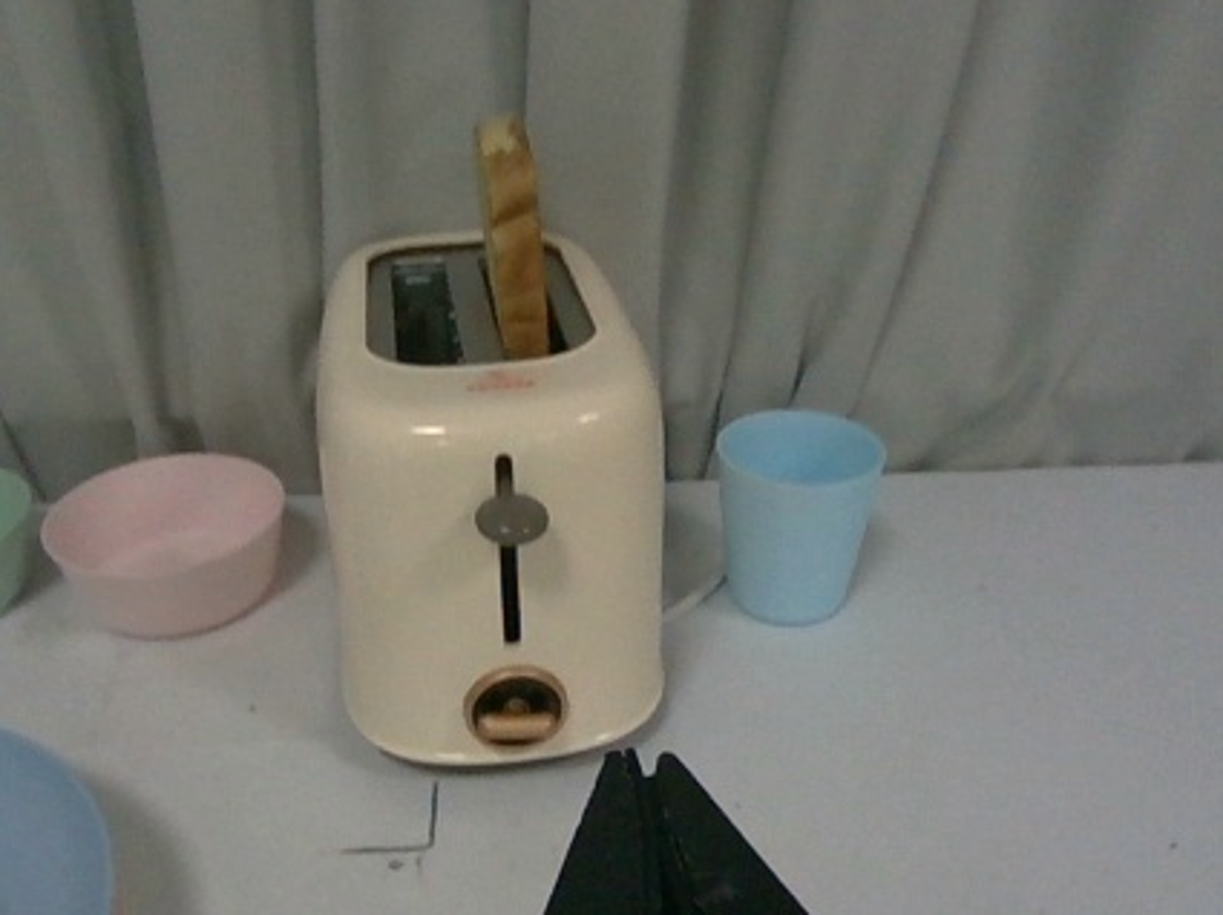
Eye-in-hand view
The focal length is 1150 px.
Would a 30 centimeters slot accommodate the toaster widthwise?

yes

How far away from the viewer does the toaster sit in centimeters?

39.5 centimeters

